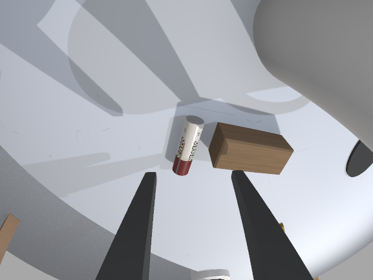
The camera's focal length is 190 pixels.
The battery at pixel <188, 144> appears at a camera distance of fourteen centimetres.
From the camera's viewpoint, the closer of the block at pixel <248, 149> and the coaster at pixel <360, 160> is the block.
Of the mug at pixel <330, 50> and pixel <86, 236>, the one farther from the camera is pixel <86, 236>.
